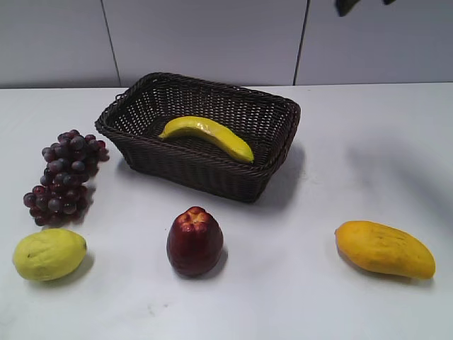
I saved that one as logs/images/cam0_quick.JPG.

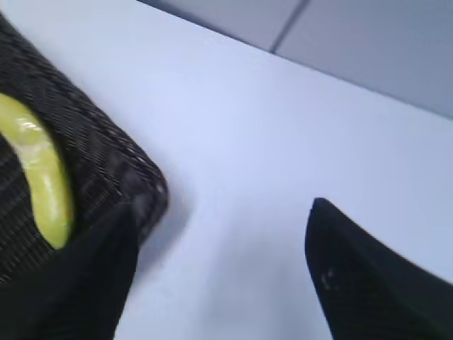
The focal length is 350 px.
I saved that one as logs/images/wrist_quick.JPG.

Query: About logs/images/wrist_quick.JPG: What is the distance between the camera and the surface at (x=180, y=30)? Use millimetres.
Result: Roughly 404 mm.
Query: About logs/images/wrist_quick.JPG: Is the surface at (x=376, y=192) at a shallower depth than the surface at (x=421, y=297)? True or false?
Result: False
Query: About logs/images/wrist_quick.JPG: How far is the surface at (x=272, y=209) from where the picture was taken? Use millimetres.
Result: Approximately 384 mm.
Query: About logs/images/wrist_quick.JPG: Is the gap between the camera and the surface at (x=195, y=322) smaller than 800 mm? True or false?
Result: True
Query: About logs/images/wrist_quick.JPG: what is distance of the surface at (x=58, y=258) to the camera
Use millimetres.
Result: Somewhere near 84 mm.
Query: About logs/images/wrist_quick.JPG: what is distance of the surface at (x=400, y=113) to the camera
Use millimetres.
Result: Its depth is about 420 mm.
